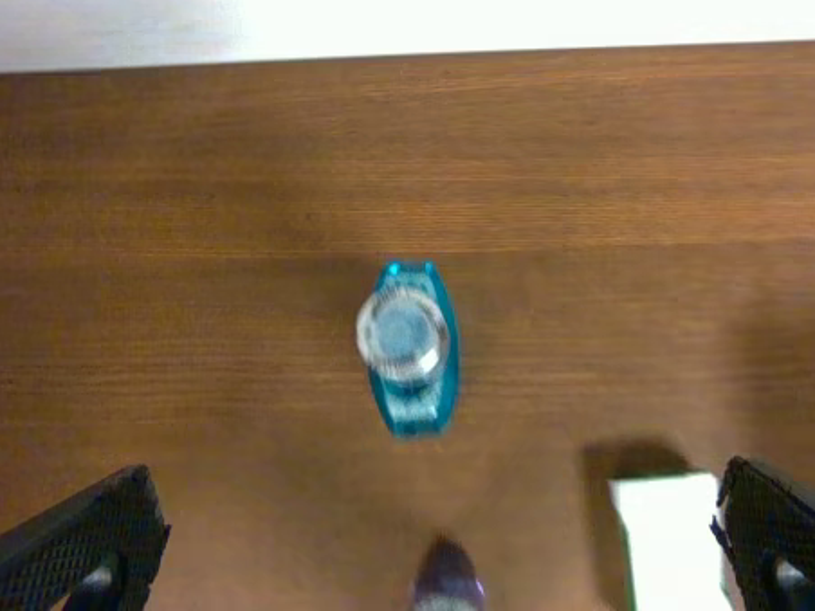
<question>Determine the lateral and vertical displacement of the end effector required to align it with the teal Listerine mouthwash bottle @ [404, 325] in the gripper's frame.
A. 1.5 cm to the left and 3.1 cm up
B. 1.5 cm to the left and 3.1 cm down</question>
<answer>B</answer>
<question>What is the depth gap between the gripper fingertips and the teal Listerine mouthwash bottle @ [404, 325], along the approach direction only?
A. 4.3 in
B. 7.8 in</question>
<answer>A</answer>
